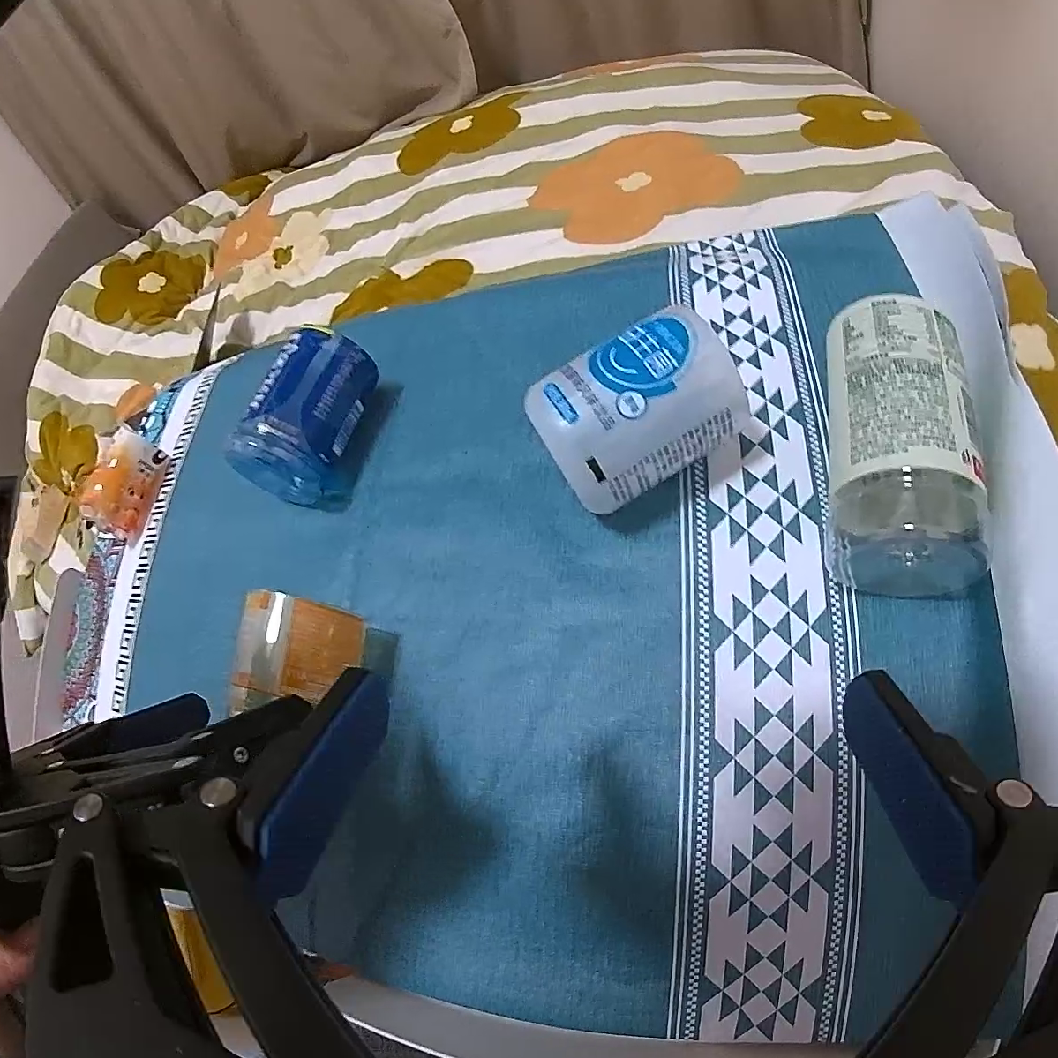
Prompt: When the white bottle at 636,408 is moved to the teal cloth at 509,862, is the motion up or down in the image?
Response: down

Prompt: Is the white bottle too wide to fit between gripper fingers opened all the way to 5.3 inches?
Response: no

